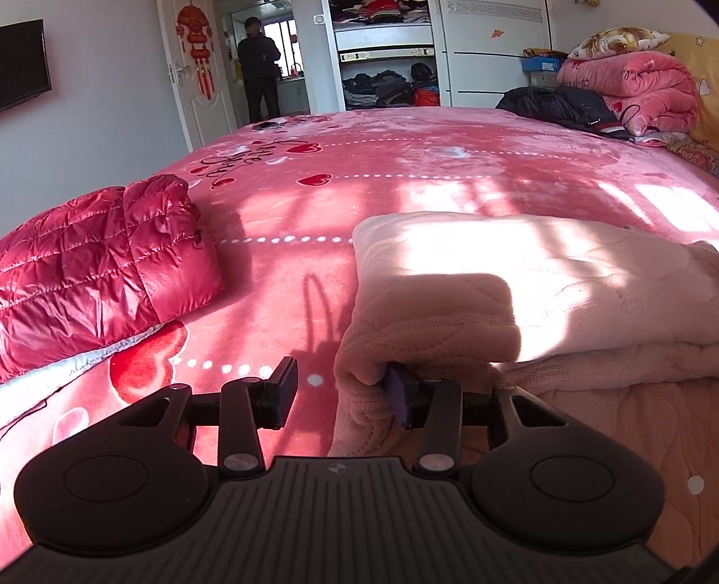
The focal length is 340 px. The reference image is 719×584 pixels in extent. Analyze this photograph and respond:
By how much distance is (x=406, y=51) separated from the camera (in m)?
1.90

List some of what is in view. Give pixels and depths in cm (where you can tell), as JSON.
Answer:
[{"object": "garment", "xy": [530, 292]}, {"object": "bed", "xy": [404, 179], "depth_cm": 45.3}, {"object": "rolled pink blanket", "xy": [629, 85]}, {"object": "person", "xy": [258, 67], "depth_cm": 287.1}, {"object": "glossy red puffer jacket", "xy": [94, 269], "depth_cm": 19.6}]

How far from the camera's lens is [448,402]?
0.09 metres

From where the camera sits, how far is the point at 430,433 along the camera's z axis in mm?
70

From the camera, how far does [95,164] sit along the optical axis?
138.8 centimetres

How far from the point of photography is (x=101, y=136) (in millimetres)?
1390

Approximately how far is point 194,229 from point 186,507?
232 millimetres

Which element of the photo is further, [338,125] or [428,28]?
[428,28]

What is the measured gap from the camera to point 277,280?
28.8cm

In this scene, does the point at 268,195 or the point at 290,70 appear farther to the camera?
the point at 290,70

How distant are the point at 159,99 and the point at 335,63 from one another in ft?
4.07

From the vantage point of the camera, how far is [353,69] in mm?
2171

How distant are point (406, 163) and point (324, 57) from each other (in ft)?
6.73

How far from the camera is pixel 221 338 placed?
0.781 feet

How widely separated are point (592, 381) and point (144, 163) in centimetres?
231.4

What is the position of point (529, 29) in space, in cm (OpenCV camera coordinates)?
(133.3, -179.2, 155.4)

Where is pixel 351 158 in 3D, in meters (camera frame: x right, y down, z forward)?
(0.019, -0.223, 0.569)

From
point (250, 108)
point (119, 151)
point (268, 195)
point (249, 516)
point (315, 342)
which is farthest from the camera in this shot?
point (250, 108)
